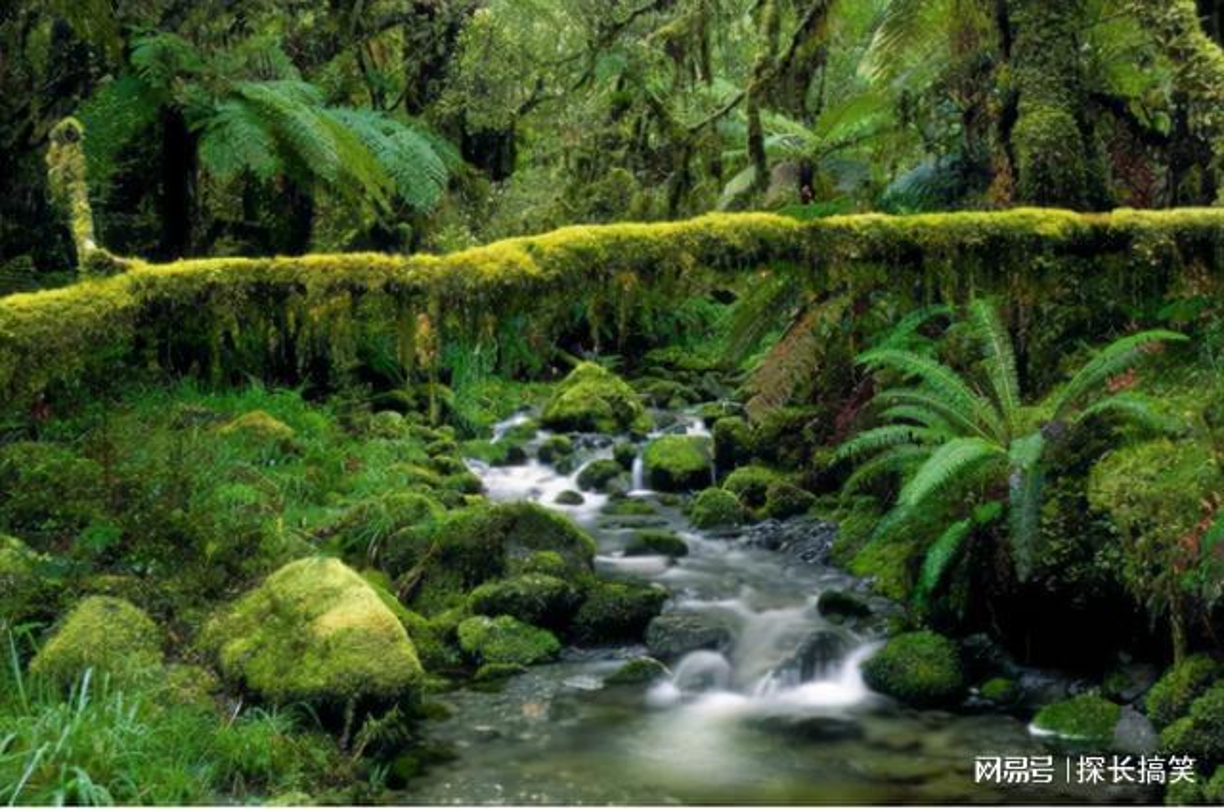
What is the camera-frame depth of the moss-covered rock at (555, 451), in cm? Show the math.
Edge pixels: (537, 457), (572, 441)
Real size across the view ≈ 37.8 cm
Apparent size = sqrt((572 - 537)^2 + (457 - 441)^2) = 38 px
Focal length ≈ 1140 px
Distance = focal length * real size / apparent size = 1140 * 37.8 / 38 = 1134.0 cm
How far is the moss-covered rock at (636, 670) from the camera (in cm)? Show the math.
Edge pixels: (606, 678), (667, 669)
Real size across the view ≈ 34.4 cm
Apparent size = sqrt((667 - 606)^2 + (678 - 669)^2) = 62 px
Distance = focal length * real size / apparent size = 1140 * 34.4 / 62 = 632.5 cm
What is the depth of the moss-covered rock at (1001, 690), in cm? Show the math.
Edge pixels: (978, 690), (1019, 690)
Real size across the view ≈ 20.9 cm
Apparent size = 1019 - 978 = 41 px
Distance = focal length * real size / apparent size = 1140 * 20.9 / 41 = 581.1 cm
